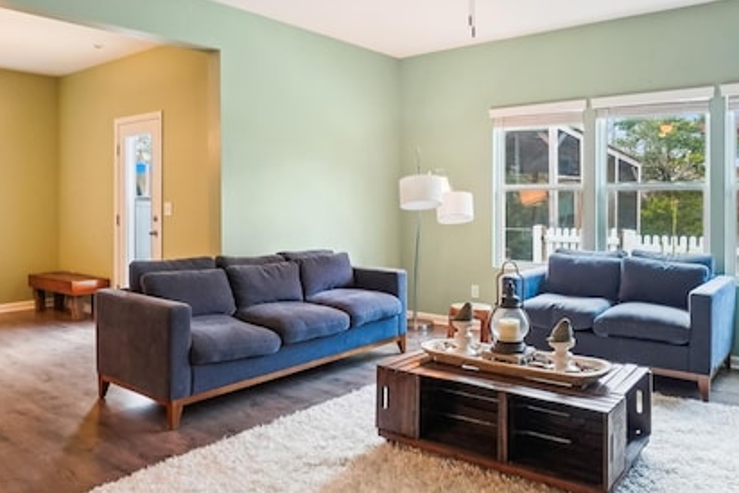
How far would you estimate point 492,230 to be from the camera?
5.71m

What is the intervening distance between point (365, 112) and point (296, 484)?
421cm

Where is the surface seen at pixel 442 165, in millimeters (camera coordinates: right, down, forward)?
(769, -843, 6040)

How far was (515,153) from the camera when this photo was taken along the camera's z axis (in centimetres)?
562

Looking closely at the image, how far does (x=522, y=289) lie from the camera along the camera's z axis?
4.42 m

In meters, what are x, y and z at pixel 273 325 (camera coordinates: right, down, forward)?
(-0.61, 0.51, 3.91)

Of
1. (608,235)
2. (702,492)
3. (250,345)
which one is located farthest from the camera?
(608,235)

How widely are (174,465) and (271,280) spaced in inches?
71.8

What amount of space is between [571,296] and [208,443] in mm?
2822

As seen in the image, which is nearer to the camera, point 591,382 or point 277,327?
point 591,382

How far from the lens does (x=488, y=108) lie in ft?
18.5

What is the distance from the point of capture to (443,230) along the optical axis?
6.09 m

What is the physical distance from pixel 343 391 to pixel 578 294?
1.98 m

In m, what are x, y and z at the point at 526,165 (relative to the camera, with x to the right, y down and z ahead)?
(1.53, -0.78, 5.54)

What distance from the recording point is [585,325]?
391 centimetres

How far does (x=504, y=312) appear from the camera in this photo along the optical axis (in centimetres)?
284

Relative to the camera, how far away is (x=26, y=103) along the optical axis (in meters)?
7.35

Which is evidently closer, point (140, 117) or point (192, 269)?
point (192, 269)

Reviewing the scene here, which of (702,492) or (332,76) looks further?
(332,76)

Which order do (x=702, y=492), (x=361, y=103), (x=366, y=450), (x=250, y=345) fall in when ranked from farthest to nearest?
(x=361, y=103)
(x=250, y=345)
(x=366, y=450)
(x=702, y=492)

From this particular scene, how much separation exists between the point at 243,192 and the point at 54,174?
3.92 m

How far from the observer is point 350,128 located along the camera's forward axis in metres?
5.89

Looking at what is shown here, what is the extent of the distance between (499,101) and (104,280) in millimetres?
4722
